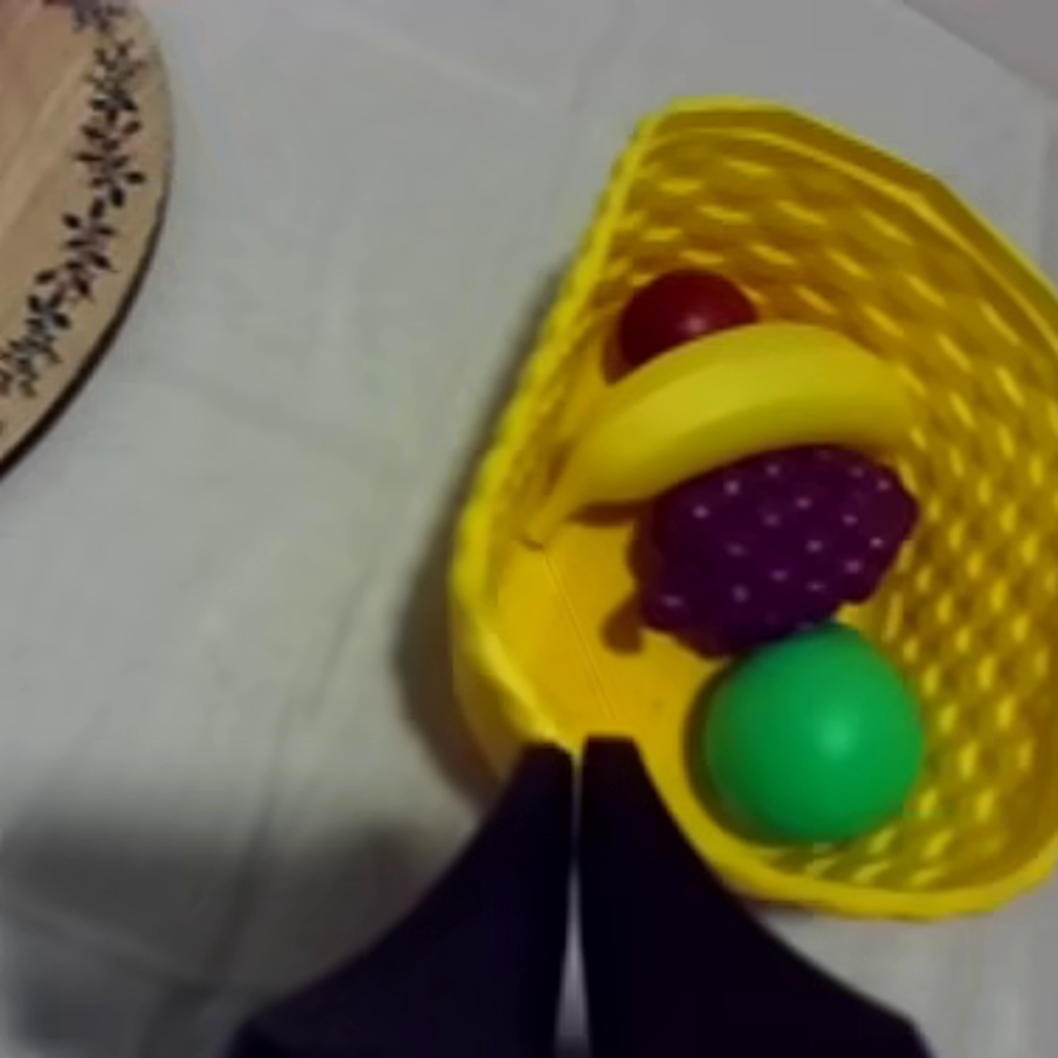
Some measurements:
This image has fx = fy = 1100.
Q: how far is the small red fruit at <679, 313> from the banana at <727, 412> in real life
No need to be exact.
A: 46 mm
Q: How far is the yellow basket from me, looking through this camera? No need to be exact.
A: 318 mm
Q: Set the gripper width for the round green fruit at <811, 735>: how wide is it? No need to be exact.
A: 70 mm
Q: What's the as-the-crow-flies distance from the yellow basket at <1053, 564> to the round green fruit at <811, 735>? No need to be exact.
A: 95 mm
